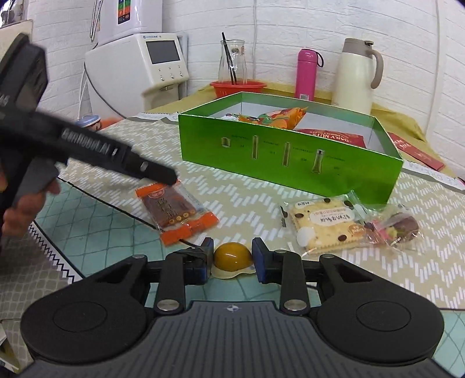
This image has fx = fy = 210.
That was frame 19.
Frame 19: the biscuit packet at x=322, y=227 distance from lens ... 7.0 in
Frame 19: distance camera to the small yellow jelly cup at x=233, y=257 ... 5.2 in
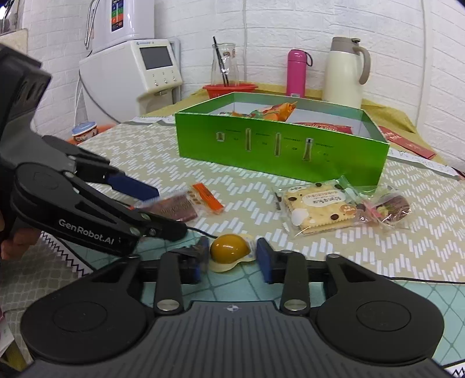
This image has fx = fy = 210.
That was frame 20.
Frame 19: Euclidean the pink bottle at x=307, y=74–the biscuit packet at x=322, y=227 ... 22.4 in
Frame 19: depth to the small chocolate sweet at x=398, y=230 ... 6.1 in
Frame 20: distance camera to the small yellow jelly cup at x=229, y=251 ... 5.5 in
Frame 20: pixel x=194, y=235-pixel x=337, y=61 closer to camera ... Pixel x=194, y=235
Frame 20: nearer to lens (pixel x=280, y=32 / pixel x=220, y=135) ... Pixel x=220, y=135
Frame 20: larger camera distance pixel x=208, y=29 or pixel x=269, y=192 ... Pixel x=208, y=29
